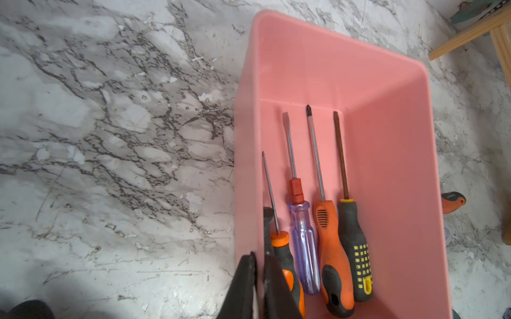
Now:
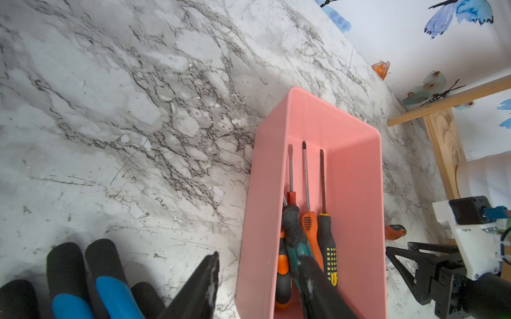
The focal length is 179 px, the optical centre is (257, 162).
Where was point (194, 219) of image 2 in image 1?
[165, 241]
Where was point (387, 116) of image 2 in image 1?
[429, 45]
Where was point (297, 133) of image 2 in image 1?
[297, 95]
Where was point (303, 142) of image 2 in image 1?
[307, 106]
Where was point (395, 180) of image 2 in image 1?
[445, 133]
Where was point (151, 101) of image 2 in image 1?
[70, 92]
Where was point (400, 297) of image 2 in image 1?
[458, 278]
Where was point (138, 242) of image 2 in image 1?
[93, 286]
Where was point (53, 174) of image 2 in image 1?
out of view
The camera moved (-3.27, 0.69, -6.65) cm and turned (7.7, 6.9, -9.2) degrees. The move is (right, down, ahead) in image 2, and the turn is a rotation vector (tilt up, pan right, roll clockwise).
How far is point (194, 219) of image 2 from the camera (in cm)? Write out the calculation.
In image 1: (165, 241)
Lens distortion: small, but non-square pixels can throw off triangulation
Depth ~ 19.3 cm
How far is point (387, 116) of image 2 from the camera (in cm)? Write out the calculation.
In image 1: (429, 45)
Lens distortion: small, but non-square pixels can throw off triangulation
Depth ~ 42.9 cm
